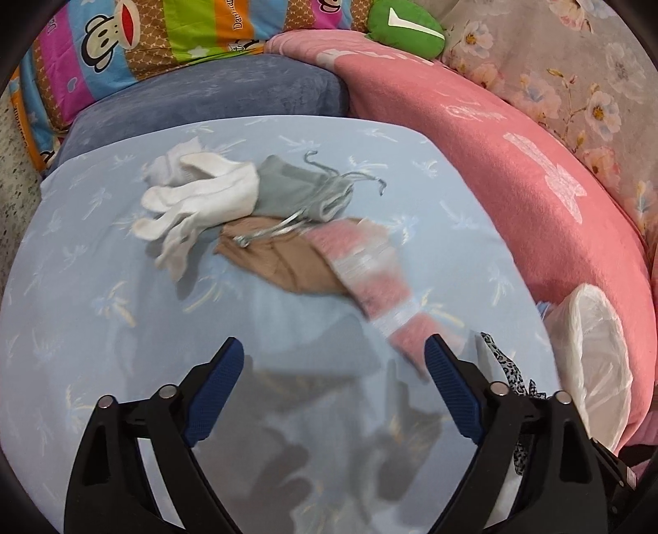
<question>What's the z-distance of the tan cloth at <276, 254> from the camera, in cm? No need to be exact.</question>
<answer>18 cm</answer>
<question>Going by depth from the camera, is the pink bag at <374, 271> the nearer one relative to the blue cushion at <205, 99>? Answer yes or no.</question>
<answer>yes</answer>
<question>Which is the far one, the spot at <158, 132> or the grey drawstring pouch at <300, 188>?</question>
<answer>the spot at <158, 132></answer>
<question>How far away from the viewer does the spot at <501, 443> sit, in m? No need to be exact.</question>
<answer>0.05 m</answer>
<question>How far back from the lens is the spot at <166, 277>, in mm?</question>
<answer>163 mm</answer>
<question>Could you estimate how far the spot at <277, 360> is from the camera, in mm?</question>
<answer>150 mm</answer>
